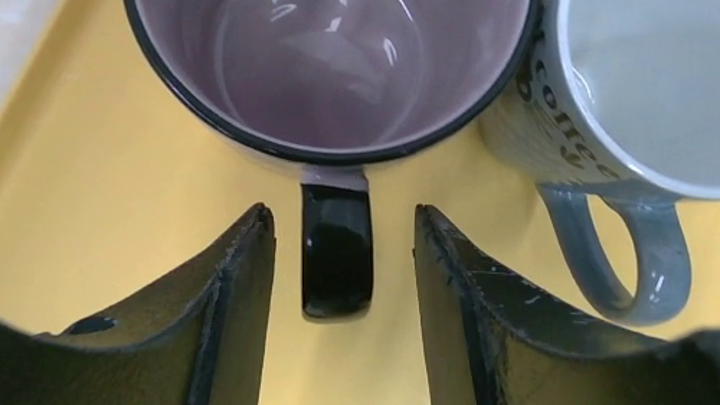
Prompt: Were the yellow tray at <46, 234> exchanged with an item placed at the very middle of the picture, in which direction, right or left, would the yellow tray at <46, 234> be carried?
Response: Right

Prompt: If a hand at the photo's centre retreats from the grey-blue cup at <680, 46>, does it go left or right?
Response: Left

